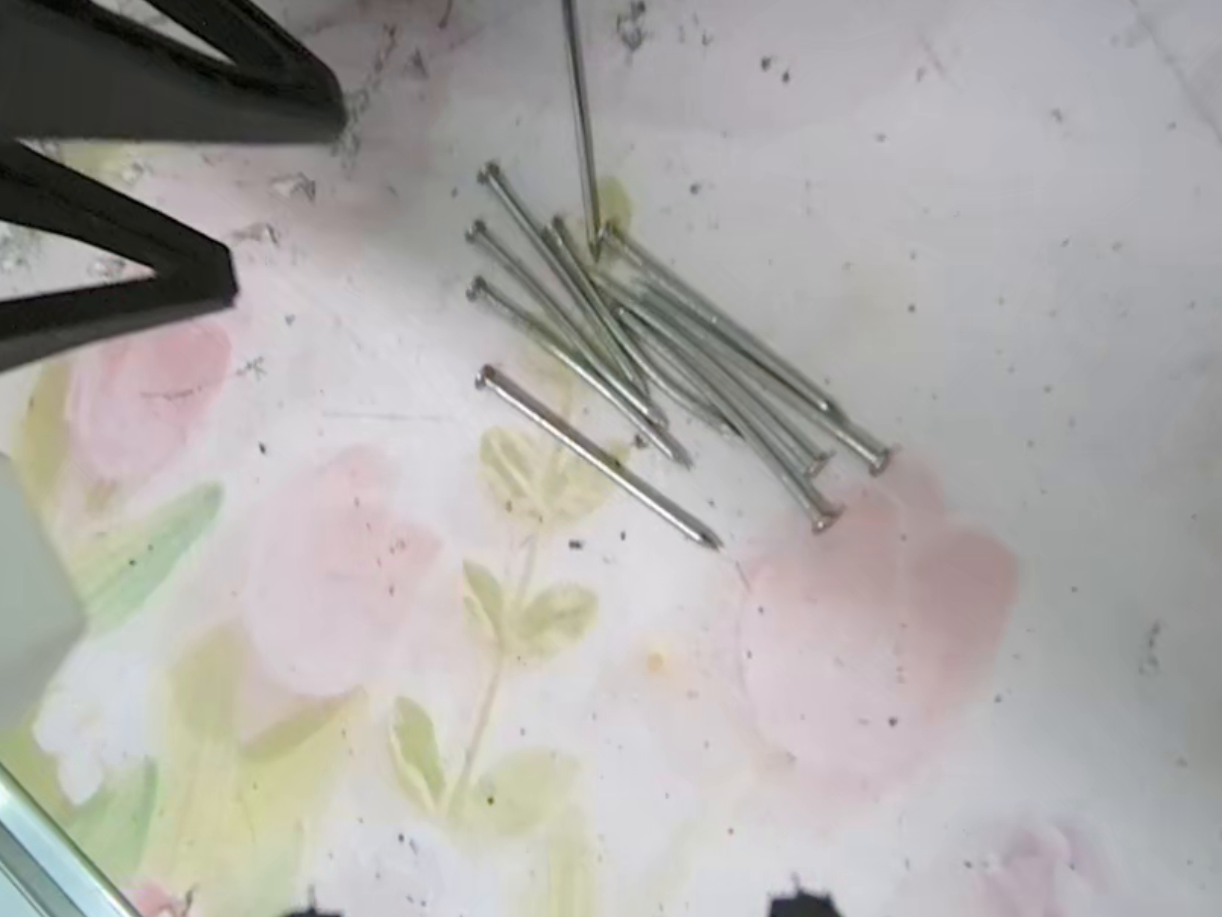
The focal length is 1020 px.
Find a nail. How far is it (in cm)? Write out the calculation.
Pixel: (490, 376)
Edge pixels: (480, 371), (719, 546)
Apparent size = √((719 - 480)² + (546 - 371)²) = 296 px
Actual size ≈ 7.5 cm
Depth = focal length × actual size / apparent size = 1020 × 7.5 / 296 = 25.8 cm
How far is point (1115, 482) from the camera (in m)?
0.21
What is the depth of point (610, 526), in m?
0.25
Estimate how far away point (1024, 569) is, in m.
0.22
